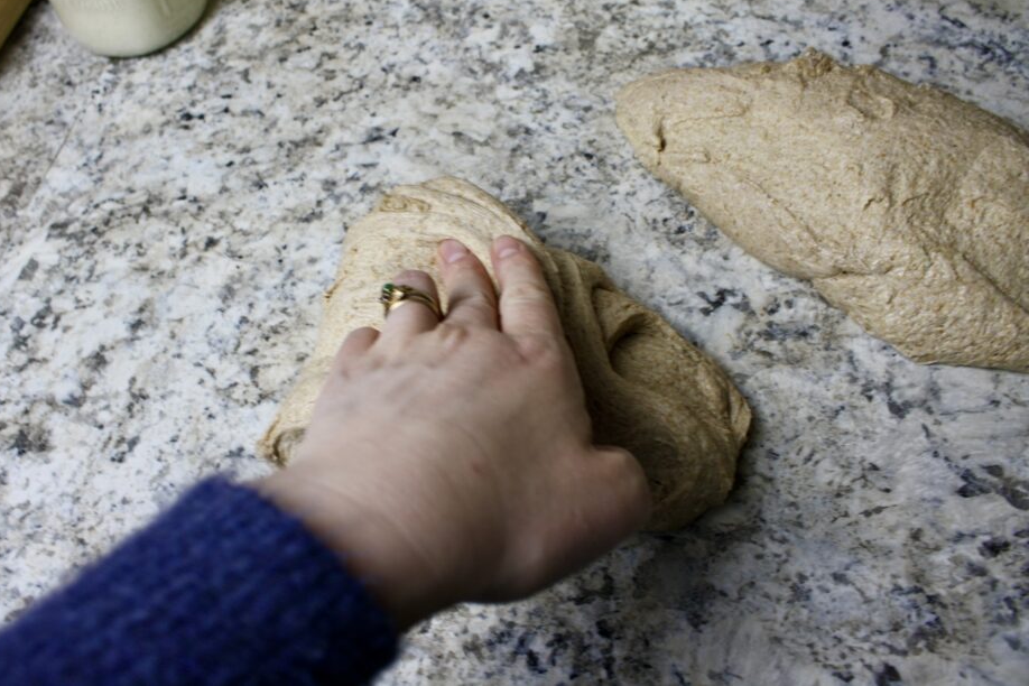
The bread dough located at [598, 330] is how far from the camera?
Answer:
roughly 558mm
